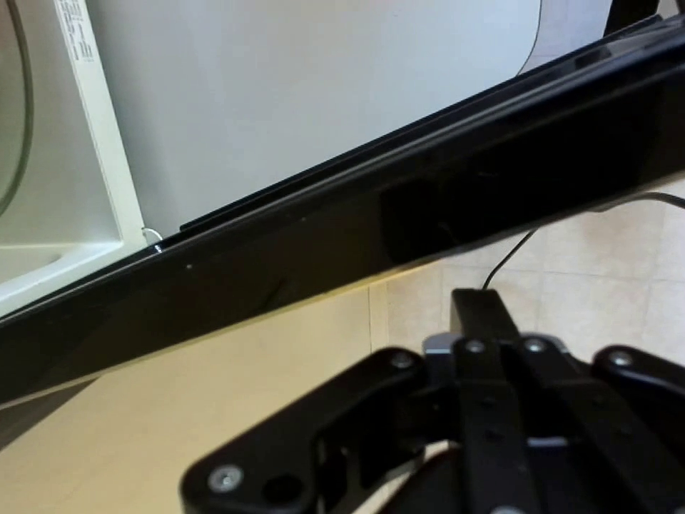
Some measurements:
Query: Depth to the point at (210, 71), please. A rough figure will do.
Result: About 47 cm.
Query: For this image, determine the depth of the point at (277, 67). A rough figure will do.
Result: About 45 cm.
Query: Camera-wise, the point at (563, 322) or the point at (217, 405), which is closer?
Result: The point at (217, 405).
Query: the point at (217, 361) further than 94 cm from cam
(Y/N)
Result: N.
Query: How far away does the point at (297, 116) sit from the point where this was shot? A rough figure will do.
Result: About 46 cm.
